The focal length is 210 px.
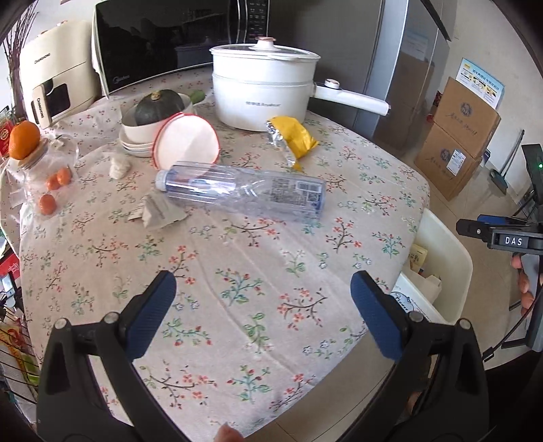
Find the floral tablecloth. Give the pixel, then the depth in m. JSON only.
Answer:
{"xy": [238, 272], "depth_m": 0.219}

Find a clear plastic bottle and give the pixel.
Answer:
(244, 190)

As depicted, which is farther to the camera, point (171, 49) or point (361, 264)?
point (171, 49)

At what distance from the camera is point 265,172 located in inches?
9.38

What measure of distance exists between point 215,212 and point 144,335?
211mm

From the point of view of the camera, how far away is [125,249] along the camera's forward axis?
0.222 meters

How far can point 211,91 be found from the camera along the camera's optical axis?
0.493m

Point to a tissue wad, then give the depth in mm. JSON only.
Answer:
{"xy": [118, 166], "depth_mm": 282}

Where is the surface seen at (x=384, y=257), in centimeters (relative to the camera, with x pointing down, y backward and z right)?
(5.6, -23.4, 15.8)

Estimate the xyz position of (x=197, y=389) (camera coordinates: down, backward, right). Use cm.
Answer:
(16.1, -13.5, -6.0)

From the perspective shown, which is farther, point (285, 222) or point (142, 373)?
point (285, 222)

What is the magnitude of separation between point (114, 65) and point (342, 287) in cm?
55.7

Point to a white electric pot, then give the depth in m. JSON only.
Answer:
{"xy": [264, 85], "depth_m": 0.308}

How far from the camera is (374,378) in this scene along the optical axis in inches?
15.11

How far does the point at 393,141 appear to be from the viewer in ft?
2.033

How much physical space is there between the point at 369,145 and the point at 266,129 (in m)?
0.238

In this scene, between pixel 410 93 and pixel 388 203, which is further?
pixel 410 93

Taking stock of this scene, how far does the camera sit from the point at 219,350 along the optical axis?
16.4 centimetres

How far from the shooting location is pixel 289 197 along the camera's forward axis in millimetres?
224

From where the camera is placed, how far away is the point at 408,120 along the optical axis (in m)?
0.586

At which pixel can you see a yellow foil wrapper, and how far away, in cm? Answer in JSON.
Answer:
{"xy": [291, 140], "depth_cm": 34.3}

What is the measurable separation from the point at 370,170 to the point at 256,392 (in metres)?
0.386

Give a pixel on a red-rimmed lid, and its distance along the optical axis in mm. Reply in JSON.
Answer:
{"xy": [186, 143], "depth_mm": 294}
